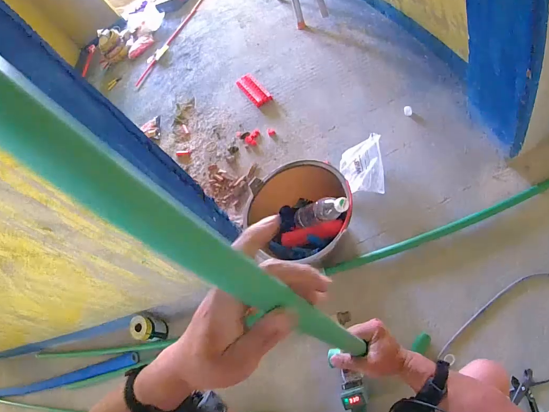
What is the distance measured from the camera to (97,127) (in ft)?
1.687

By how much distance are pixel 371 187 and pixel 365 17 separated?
0.929 meters

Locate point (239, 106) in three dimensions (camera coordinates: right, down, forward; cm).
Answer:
(-14.5, -42.9, 135.1)

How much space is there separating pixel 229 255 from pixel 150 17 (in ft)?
9.315

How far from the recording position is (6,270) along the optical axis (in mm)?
576

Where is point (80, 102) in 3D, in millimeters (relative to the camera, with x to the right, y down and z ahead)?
(-344, -189, 490)

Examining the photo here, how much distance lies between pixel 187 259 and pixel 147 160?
54.5 centimetres

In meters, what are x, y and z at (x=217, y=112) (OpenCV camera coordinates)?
(-0.248, -0.416, 1.393)

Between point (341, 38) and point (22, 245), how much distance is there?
56.55 inches

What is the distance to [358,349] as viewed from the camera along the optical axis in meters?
0.408

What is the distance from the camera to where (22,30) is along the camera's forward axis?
1.198 ft

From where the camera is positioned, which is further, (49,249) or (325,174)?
(325,174)

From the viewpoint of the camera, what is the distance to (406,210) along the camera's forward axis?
88.8 centimetres

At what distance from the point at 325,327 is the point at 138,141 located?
1.757ft

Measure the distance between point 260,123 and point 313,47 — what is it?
0.470 m

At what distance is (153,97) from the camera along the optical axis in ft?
5.524

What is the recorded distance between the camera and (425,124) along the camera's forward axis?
3.207 feet

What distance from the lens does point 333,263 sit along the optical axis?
0.897m

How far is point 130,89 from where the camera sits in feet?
6.231
